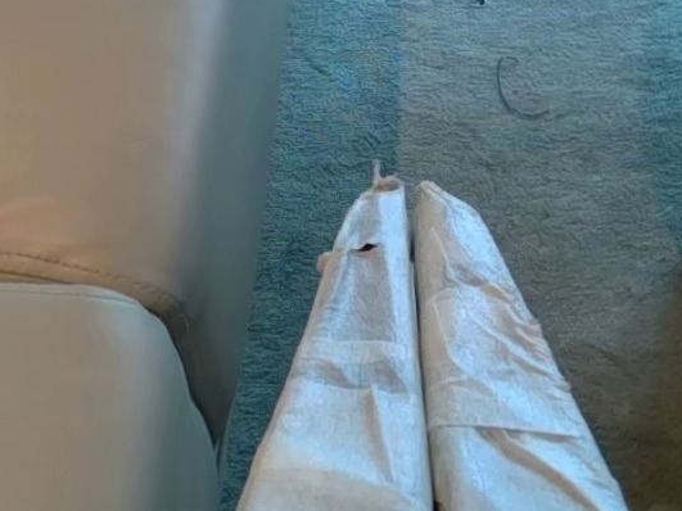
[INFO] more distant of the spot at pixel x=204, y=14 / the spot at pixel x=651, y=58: The spot at pixel x=651, y=58
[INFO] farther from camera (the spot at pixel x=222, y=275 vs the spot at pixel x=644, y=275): The spot at pixel x=644, y=275
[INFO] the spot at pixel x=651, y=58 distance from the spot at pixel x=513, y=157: 23.5 cm
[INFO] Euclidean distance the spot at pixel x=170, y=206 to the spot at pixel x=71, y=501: 13.6 cm
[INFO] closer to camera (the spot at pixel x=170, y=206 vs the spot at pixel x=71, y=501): The spot at pixel x=71, y=501
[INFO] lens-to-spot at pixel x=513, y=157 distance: 90.5 cm
